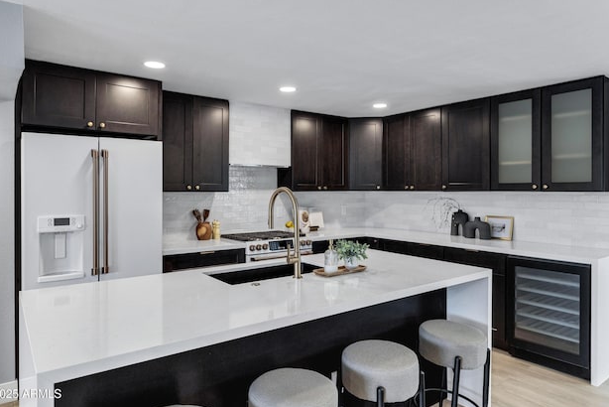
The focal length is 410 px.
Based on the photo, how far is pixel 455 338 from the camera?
2.15m

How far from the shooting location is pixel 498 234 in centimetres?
430

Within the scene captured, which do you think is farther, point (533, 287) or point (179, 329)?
point (533, 287)

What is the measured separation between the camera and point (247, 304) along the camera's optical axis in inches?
69.9

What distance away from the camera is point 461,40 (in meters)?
2.58

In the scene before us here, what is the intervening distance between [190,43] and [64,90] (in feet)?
3.77

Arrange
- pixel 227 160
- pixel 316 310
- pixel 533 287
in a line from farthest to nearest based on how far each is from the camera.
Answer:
pixel 227 160 > pixel 533 287 > pixel 316 310

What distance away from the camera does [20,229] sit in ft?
9.92

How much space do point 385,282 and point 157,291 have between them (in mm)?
1155

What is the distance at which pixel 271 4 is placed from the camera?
2.11 meters

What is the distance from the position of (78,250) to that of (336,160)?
3.09 meters

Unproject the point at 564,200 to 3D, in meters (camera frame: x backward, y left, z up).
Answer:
(-3.86, -2.47, 0.03)

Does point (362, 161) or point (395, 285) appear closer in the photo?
point (395, 285)

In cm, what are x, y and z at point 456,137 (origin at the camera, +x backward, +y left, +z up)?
(-439, -164, 71)

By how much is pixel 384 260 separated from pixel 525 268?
1536 millimetres

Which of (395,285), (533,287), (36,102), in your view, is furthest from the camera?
(533,287)

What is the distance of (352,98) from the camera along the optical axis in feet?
13.9

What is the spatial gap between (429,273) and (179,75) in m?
2.50

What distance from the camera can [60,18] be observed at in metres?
2.27

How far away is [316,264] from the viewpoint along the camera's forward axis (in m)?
2.63

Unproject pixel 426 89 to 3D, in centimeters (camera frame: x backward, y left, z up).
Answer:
(-388, -115, 108)

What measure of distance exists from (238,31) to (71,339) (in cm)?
187

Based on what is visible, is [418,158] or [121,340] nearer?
[121,340]
